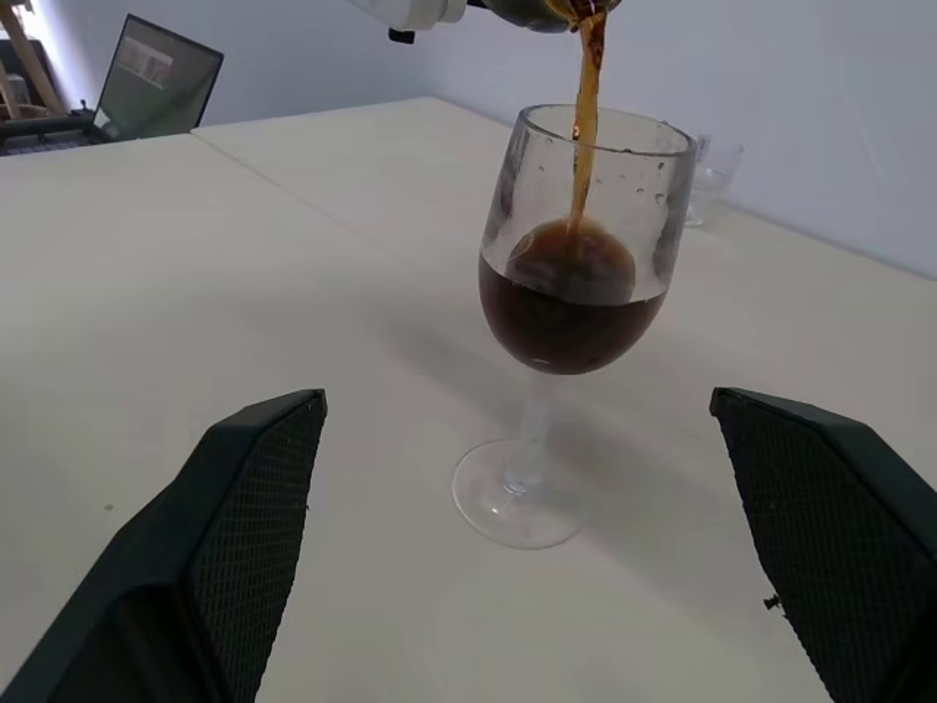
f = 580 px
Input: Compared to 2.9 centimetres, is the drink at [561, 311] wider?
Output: yes
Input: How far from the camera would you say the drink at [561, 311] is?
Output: 19.9 centimetres
